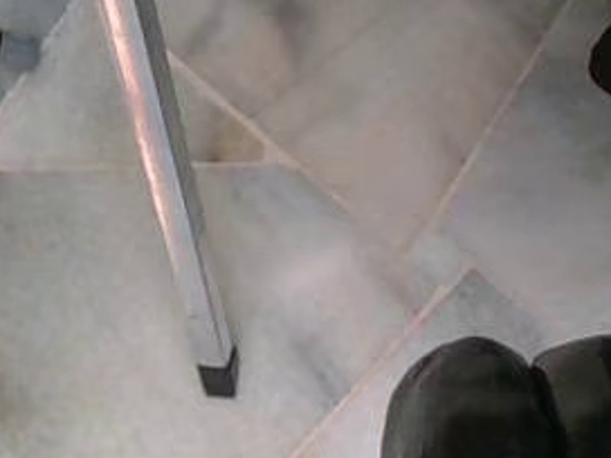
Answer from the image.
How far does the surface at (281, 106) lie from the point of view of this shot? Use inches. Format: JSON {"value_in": 27.8}
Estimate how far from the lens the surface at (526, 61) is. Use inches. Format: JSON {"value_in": 27.0}
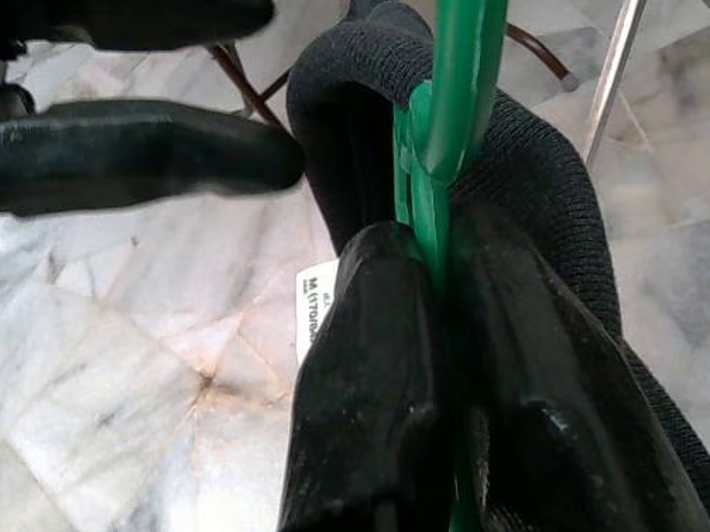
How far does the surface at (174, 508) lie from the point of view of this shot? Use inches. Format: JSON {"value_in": 38.1}
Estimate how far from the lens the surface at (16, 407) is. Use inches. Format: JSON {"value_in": 52.4}
